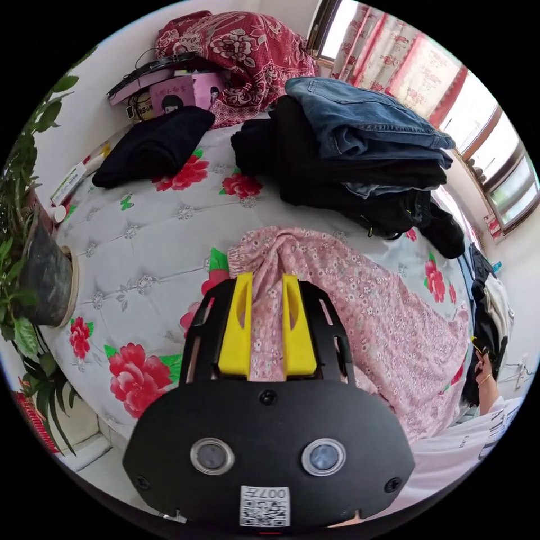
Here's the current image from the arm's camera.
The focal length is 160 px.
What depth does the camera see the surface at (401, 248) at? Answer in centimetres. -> 30cm
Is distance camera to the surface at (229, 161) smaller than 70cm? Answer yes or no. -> yes
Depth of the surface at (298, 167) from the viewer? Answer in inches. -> 7in
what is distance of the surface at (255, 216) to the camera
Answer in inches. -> 10in
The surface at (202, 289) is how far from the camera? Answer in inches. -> 8in
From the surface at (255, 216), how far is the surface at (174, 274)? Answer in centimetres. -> 16cm
